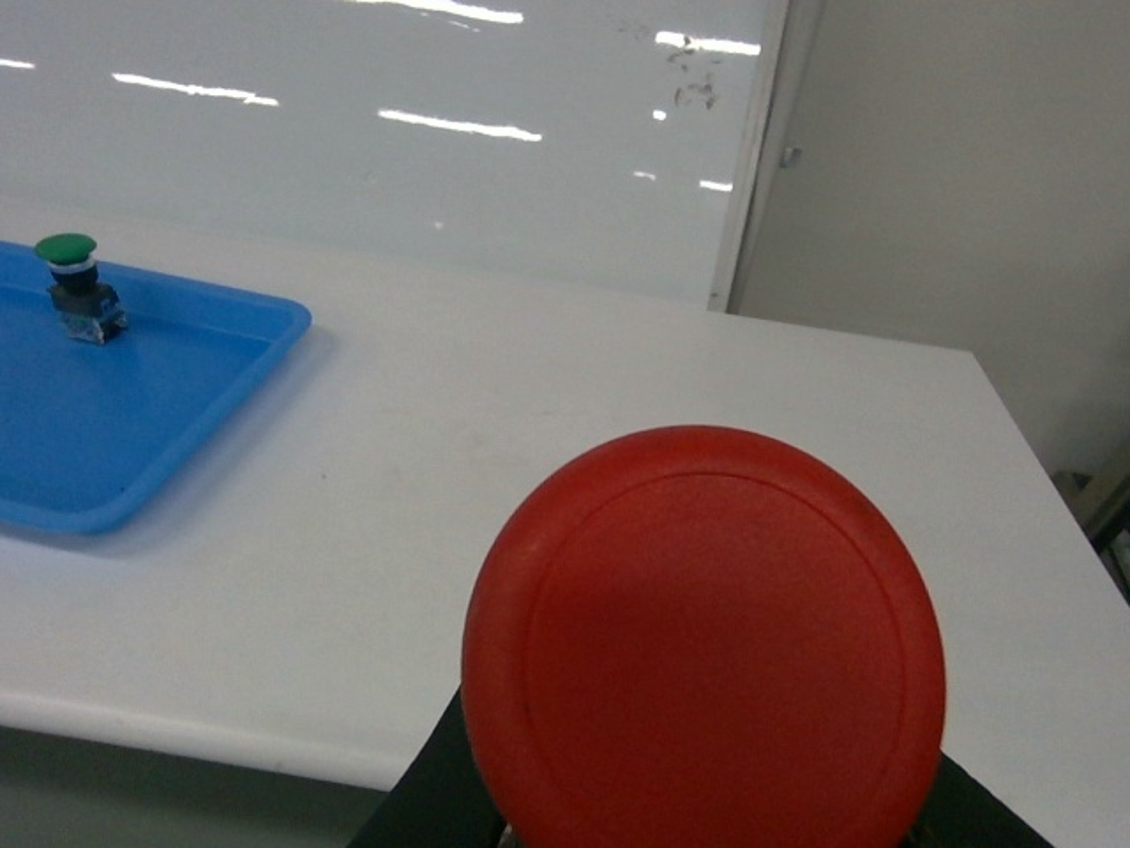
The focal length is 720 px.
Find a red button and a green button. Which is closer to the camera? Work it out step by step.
Red button: pixel (705, 645), depth ≈ 6.3 cm
Green button: pixel (75, 283), depth ≈ 50.0 cm
Compare the depths: 6.3 < 50.0
Answer: red button
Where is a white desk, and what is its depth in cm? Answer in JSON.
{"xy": [530, 442], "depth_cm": 51.5}
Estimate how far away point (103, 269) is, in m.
0.563
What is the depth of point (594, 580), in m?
0.064
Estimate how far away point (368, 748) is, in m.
0.331
